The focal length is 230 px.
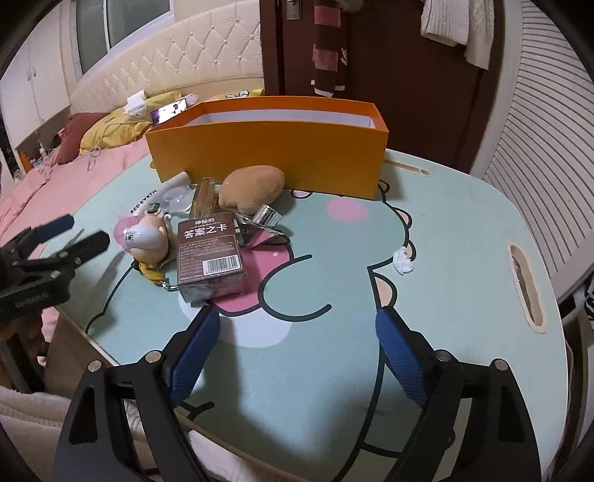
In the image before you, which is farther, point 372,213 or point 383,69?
point 383,69

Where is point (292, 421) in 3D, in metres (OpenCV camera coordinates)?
(-0.001, 0.080, 0.086)

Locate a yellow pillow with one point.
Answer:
(111, 129)

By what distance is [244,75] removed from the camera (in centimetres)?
64.0

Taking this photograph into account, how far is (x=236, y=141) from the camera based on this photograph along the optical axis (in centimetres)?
17.5

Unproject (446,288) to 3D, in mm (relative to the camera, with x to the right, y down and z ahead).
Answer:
(106, 26, 135)

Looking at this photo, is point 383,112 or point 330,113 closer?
point 330,113

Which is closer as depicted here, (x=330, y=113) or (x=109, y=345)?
(x=109, y=345)

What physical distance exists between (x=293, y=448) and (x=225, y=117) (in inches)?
13.84

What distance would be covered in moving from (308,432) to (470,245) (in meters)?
0.19

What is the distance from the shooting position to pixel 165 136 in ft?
0.58

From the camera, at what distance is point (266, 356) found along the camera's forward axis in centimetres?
10.9

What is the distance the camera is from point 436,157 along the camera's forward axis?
0.66m

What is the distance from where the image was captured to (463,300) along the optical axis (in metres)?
0.13

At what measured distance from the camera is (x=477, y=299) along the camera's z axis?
0.416 ft

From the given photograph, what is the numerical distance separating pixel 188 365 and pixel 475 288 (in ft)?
0.62

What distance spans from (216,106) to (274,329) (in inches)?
11.76

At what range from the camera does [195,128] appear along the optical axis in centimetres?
16.9

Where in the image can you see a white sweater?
(456,26)
